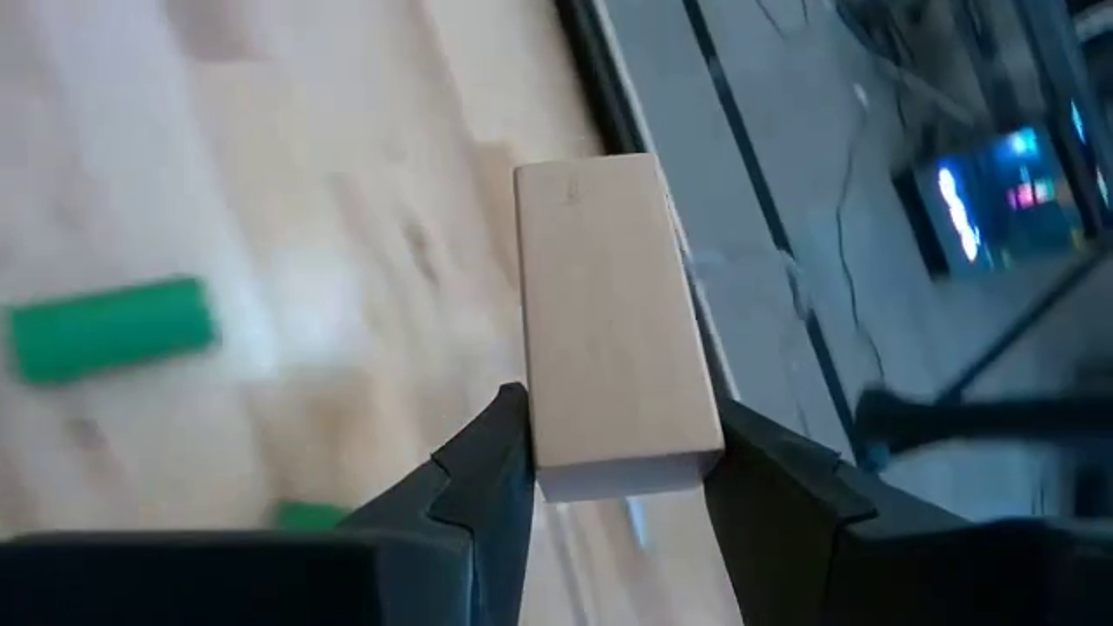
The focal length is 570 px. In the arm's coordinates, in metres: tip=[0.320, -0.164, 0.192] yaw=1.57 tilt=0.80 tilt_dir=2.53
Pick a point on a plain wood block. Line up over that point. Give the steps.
Plain wood block: at (613, 313)
Where the gripper would land: (377, 447)
Offset right in the image ≈ -0.012 m (measured in the arm's xy plane; from this camera angle, the point appears right of the landing spot)
Offset up in the image ≈ 0.015 m
Image right, in the arm's axes = (cos(yaw), sin(yaw)) = (cos(1.57), sin(1.57)) = (0.001, 1.000)
Image up, in the arm's axes = (-sin(yaw), cos(yaw)) = (-1.000, 0.001)
Move = offset right · image right + offset up · image up = -0.012 · (0.001, 1.000) + 0.015 · (-1.000, 0.001) = (-0.015, -0.012) m
Target = tip + move = (0.320, -0.164) + (-0.015, -0.012) = (0.305, -0.176) m
Length of the move = √((-0.015)² + (-0.012)²) = 0.019 m
Lined up before the move (within 0.02 m)? 0.019 < 0.02, so yes
